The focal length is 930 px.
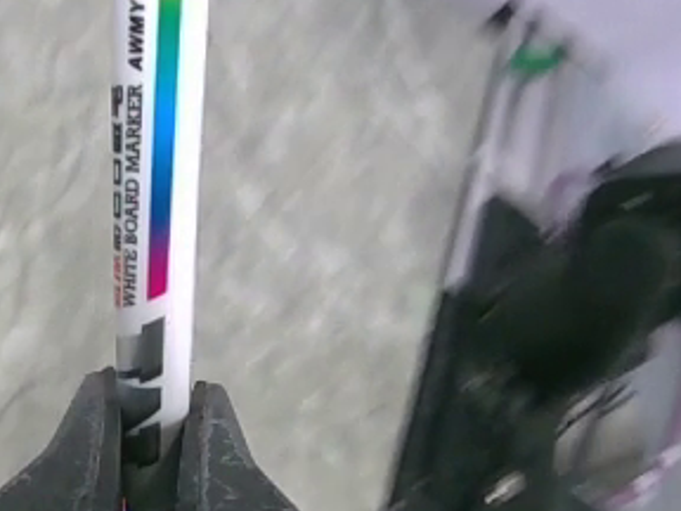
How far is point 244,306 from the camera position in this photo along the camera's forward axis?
0.410m

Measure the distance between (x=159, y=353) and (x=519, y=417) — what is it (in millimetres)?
375

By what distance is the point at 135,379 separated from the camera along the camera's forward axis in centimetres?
11.7

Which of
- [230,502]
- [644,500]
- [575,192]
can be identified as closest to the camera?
[230,502]

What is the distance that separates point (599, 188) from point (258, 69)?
0.184 metres

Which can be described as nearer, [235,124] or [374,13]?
[235,124]

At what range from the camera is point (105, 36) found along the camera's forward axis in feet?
1.425

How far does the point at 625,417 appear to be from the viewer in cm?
53.5

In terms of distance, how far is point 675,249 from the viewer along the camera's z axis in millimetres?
391

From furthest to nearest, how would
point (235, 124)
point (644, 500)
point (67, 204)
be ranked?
point (644, 500) → point (235, 124) → point (67, 204)

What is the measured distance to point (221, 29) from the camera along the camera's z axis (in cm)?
48.6

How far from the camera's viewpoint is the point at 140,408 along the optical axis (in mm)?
118

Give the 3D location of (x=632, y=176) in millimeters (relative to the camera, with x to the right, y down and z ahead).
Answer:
(118, -32, 401)

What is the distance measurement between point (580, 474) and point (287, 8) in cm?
29.6

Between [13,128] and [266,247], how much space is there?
127 mm

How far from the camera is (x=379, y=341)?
1.478ft

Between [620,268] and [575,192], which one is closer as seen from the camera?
[620,268]

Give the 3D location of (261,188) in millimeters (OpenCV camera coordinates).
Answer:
(-39, -32, 450)

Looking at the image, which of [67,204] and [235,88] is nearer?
[67,204]

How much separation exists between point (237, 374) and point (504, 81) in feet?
1.053

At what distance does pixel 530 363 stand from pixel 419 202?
0.356 ft

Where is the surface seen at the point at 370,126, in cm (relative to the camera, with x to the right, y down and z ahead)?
(1.5, -7.1, 52.4)

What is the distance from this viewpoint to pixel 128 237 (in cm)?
10.8
